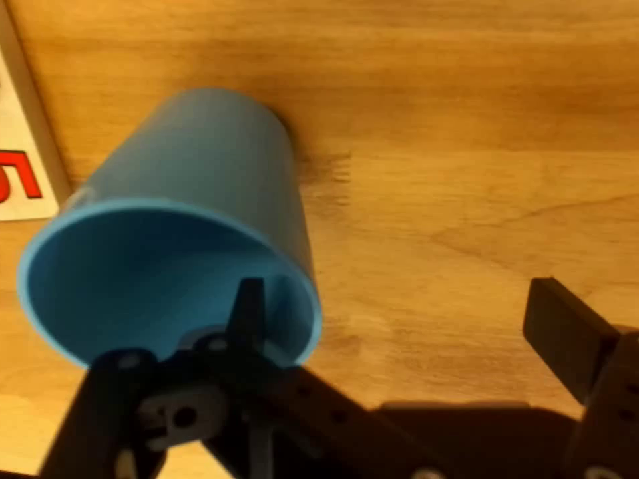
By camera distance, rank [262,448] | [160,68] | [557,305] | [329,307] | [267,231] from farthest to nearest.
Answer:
[329,307] > [160,68] > [557,305] > [267,231] > [262,448]

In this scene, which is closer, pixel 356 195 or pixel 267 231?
pixel 267 231

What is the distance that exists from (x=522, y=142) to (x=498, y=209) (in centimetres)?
2.6

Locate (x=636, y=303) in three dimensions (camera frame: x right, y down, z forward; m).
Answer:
(0.124, 0.025, 0.193)

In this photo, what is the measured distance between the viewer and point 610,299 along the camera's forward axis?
19.4cm

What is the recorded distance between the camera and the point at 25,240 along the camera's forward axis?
9.35 inches

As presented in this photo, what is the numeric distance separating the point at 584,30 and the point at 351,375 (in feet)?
0.552

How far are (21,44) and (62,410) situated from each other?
205 millimetres

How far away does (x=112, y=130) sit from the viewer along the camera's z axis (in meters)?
0.204

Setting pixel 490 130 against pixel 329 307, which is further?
pixel 329 307

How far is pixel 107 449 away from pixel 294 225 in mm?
71

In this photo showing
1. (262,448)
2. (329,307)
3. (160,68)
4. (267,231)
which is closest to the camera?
(262,448)

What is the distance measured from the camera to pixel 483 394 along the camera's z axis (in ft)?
0.740

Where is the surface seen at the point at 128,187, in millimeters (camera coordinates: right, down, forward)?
(-45, -12, 115)

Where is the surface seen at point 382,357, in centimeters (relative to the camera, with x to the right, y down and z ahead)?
(2.9, 5.5, 22.7)

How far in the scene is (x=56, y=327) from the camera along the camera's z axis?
0.129m

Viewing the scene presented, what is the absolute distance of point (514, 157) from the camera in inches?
7.02

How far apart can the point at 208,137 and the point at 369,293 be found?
0.344 ft

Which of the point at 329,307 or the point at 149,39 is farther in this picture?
the point at 329,307

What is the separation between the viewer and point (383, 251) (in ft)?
0.670

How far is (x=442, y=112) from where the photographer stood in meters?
0.176

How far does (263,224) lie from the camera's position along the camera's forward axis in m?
0.118

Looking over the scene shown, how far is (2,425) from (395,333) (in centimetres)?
26.1
